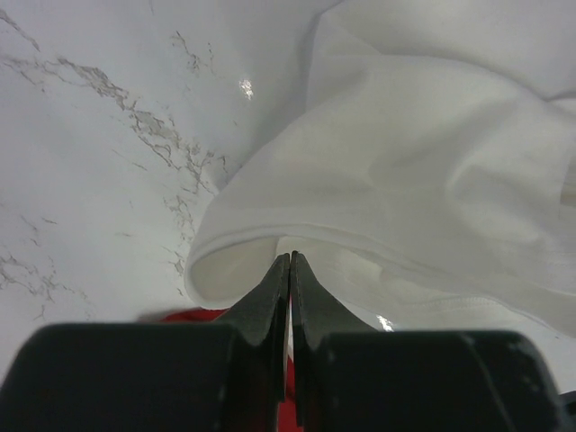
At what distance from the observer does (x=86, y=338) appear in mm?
34

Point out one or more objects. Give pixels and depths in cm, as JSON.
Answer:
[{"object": "white shirt", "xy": [404, 179], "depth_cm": 19.1}]

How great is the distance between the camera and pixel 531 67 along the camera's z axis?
0.577ft

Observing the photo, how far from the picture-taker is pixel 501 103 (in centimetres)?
16.8

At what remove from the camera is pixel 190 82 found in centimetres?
17.8

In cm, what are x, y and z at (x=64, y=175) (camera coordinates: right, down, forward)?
(-13.2, -2.5, 20.2)

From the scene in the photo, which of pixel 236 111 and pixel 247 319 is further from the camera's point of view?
pixel 236 111

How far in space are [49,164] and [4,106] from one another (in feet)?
0.112

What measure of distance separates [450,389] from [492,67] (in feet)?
0.630

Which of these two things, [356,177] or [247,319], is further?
[356,177]

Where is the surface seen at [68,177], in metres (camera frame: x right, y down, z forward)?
(-0.130, -0.023, 0.203)

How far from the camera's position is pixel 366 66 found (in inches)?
6.41

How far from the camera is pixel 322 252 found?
21.6cm

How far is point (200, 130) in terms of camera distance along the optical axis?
0.191m

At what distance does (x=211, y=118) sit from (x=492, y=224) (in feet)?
0.523

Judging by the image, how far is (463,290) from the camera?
0.197 meters

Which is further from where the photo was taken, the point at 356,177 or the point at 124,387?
the point at 356,177

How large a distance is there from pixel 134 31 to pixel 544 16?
7.64 inches
